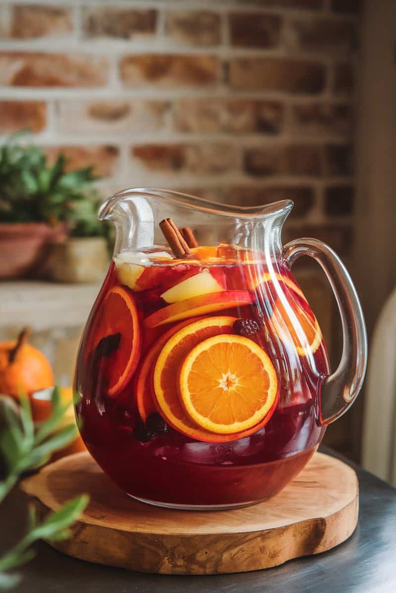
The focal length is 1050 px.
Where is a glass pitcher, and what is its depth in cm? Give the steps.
Pixel: (209, 352)
Edge pixels: (209, 202), (209, 506)
Size in pixels = 506 - 202 = 304 px
Physical size ≈ 23.2 cm
Distance = focal length × physical size / size in pixels = 1050 × 23.2 / 304 = 80.1 cm
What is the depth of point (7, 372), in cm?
103.1
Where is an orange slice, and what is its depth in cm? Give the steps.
Pixel: (172, 382)
Edge pixels: (188, 325), (188, 435)
Size in pixels = 435 - 325 = 110 px
Physical size ≈ 8.1 cm
Distance = focal length × physical size / size in pixels = 1050 × 8.1 / 110 = 77.3 cm
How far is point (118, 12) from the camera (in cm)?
174.6
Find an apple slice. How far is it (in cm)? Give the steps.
Pixel: (199, 307)
Edge pixels: (144, 320), (250, 294)
Size in pixels = √((250 - 144)² + (320 - 294)²) = 109 px
Physical size ≈ 8.1 cm
Distance = focal length × physical size / size in pixels = 1050 × 8.1 / 109 = 78.0 cm
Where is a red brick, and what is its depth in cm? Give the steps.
Pixel: (112, 115)
Edge pixels: (58, 116), (164, 114)
Size in pixels = √((164 - 58)² + (116 - 114)²) = 106 px
Physical size ≈ 18.0 cm
Distance = focal length × physical size / size in pixels = 1050 × 18.0 / 106 = 178.3 cm
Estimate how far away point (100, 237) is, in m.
1.66
